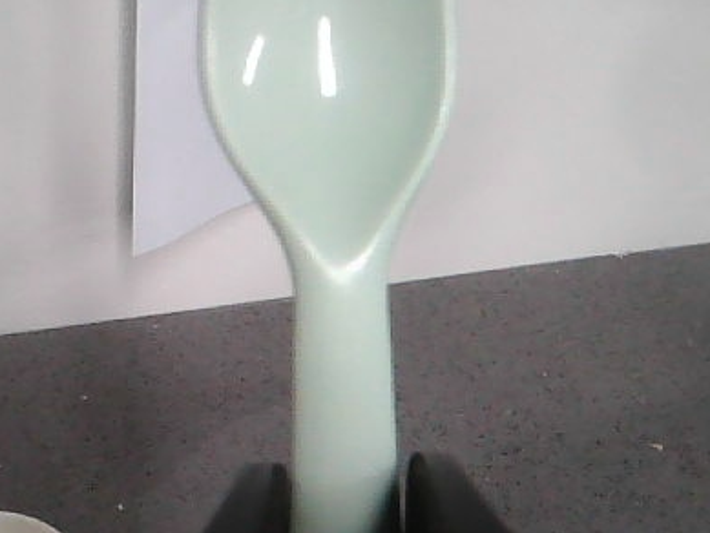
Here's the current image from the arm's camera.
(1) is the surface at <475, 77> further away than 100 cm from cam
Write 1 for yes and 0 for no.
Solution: 0
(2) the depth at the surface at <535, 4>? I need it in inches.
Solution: 23.3 in
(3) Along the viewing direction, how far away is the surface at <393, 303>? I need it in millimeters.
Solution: 702 mm
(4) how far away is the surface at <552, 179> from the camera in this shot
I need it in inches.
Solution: 27.7 in
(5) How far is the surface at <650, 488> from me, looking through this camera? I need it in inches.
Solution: 23.7 in
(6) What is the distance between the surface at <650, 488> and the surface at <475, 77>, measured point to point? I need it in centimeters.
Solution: 29.9 cm
